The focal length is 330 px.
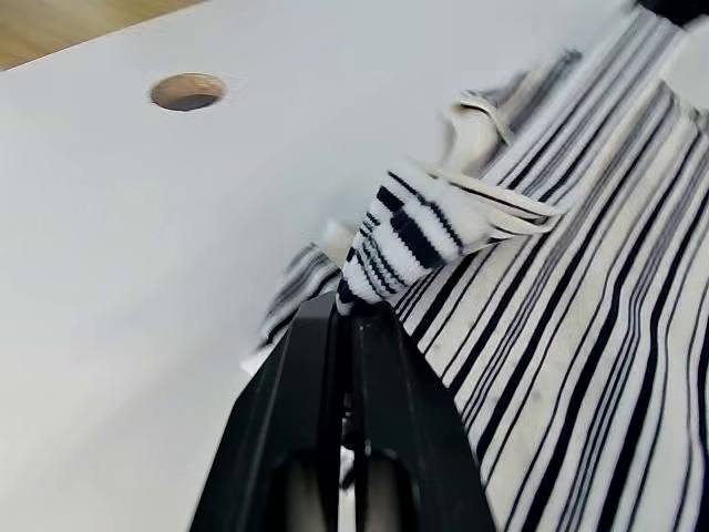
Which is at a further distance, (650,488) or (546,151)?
(546,151)

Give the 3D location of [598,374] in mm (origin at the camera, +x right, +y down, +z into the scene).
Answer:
(94, 34, 131)

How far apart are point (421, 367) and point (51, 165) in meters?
0.223

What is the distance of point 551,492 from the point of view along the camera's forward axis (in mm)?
107

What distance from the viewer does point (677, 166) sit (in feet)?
0.678

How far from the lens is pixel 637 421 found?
4.78 inches

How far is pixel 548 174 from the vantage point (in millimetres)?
195

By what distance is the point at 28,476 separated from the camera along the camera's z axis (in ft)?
0.341

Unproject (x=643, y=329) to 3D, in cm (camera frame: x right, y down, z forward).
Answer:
(12.3, 1.9, 14.5)

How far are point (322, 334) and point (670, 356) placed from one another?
0.510 ft

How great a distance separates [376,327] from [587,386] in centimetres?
10.6

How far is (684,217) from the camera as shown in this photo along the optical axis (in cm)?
18.8

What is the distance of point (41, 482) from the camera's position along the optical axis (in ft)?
0.339

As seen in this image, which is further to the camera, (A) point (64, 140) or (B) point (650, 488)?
(A) point (64, 140)

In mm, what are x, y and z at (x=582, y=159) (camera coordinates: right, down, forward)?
(136, -77, 204)

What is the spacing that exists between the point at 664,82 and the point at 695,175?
4.03 inches

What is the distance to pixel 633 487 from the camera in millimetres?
108

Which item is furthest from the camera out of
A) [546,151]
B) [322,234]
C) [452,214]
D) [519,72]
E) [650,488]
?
[519,72]

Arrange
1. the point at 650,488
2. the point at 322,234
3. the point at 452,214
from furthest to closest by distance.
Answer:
the point at 322,234
the point at 650,488
the point at 452,214

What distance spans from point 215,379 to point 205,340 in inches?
0.65

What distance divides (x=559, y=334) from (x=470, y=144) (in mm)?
128

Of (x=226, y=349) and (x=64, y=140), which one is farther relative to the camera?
(x=64, y=140)

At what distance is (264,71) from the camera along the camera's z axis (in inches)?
9.61
